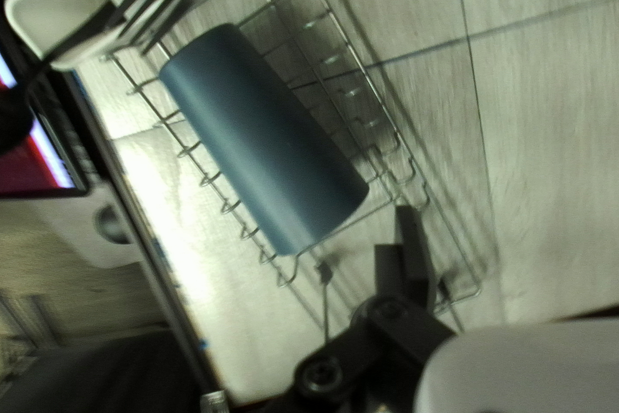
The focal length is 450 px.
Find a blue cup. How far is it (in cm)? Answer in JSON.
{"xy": [261, 142], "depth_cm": 29.6}
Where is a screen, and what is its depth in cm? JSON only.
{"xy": [3, 171], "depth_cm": 40.9}
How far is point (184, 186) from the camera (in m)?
0.396
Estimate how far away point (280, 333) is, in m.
0.467
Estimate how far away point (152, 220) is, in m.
0.405
